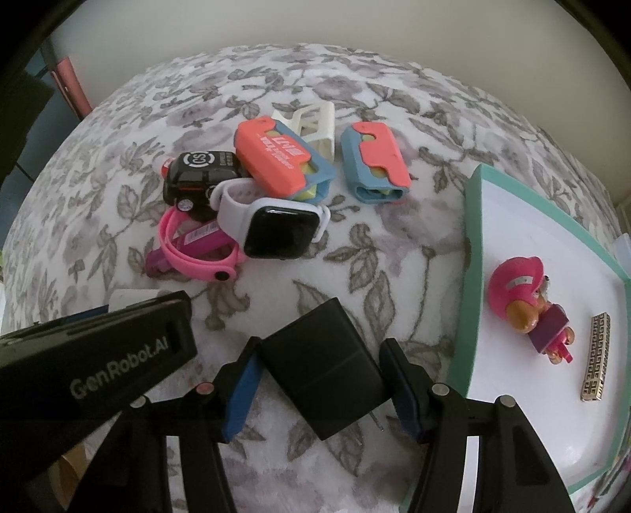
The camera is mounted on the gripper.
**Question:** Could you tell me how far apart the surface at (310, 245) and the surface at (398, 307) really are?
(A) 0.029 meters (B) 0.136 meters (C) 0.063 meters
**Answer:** (C)

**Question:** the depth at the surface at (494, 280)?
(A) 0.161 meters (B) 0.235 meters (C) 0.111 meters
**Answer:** (C)

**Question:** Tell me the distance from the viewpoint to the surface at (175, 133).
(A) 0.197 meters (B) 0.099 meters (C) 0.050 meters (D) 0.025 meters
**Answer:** (A)

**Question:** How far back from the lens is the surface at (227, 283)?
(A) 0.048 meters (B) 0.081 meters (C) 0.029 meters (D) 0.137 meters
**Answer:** (D)

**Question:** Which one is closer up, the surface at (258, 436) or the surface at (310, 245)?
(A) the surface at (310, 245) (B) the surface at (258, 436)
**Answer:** (B)

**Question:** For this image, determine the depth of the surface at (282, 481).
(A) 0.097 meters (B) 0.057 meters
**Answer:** (A)

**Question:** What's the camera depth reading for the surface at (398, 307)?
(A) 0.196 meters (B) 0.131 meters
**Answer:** (B)

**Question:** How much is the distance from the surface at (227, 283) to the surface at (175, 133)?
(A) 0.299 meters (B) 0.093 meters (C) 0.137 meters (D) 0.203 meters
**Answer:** (D)

